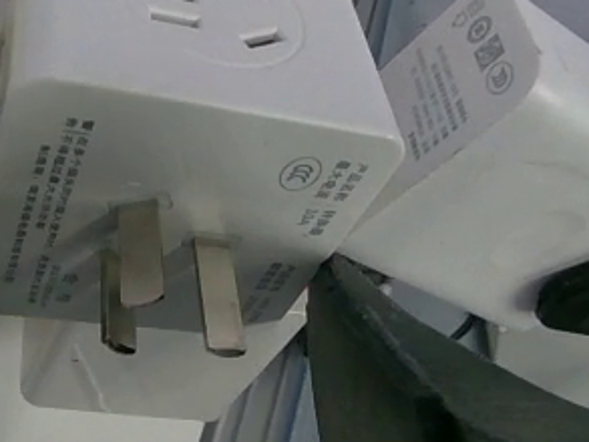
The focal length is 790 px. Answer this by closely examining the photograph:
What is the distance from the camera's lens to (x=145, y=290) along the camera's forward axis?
0.111 metres

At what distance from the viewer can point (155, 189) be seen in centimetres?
11.1

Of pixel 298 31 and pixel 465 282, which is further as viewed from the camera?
pixel 465 282

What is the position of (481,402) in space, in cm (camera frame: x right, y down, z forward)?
(1.8, 1.8, 8.3)

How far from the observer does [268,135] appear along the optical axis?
0.352 ft

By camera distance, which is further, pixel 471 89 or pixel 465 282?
pixel 465 282

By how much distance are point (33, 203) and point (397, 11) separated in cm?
56.6

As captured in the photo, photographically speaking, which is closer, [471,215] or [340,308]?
[340,308]

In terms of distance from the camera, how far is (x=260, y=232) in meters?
0.124

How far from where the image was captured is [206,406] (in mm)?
171

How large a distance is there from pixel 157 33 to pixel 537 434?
67mm

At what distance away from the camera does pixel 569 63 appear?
0.443 ft

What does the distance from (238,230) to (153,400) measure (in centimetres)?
6.0

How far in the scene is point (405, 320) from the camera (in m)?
0.111

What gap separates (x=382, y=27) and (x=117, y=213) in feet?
1.685

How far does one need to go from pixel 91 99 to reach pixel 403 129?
0.064 m

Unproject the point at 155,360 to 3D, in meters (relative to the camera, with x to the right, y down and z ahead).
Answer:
(-0.027, 0.027, 0.153)

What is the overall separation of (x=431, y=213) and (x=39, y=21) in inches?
3.01

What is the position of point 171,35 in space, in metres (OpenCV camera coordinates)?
(-0.017, -0.026, 0.106)

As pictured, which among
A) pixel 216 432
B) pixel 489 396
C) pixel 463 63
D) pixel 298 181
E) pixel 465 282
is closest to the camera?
pixel 489 396

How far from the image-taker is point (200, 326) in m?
0.140

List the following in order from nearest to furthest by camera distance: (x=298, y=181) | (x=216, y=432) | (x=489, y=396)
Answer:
(x=489, y=396) → (x=298, y=181) → (x=216, y=432)

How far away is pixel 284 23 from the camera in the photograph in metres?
0.118
